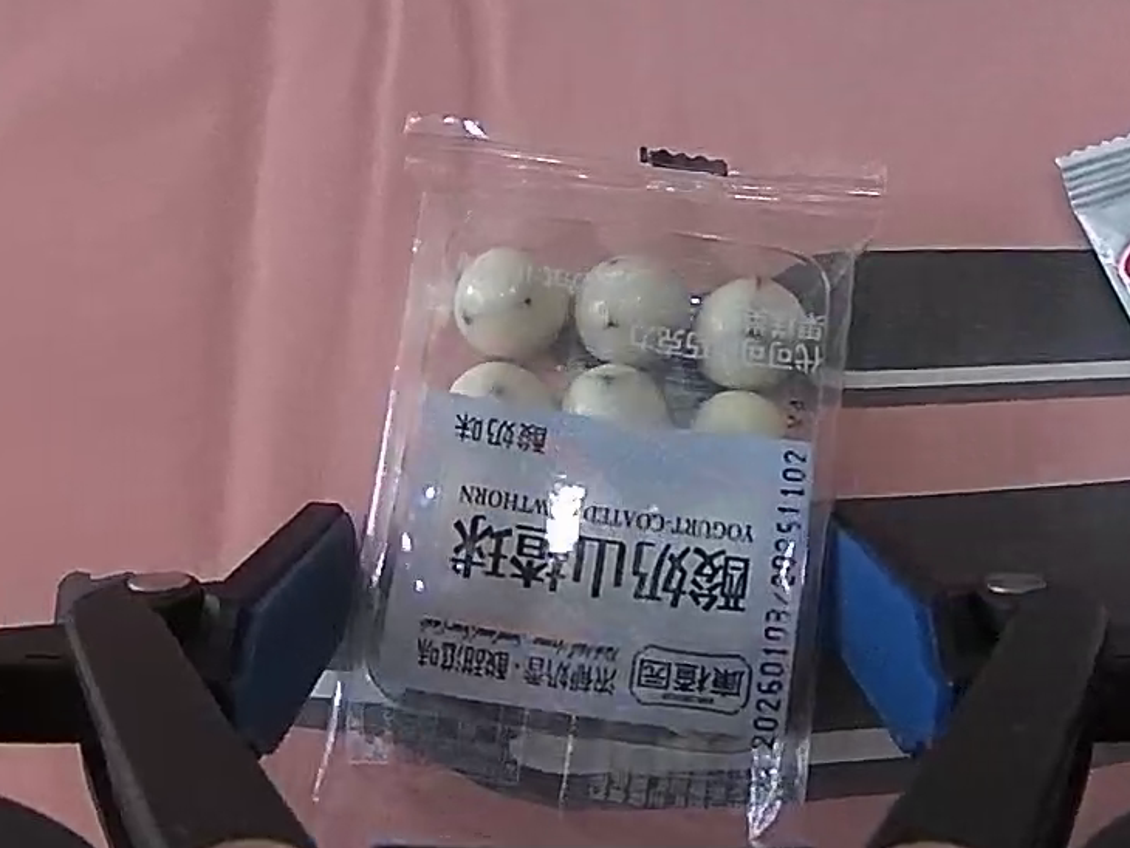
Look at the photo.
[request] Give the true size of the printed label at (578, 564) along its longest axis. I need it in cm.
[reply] Around 5.2 cm long.
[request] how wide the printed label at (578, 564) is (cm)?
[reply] Something like 3.7 cm.
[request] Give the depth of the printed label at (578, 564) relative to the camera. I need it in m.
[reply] The depth is 0.140 m.
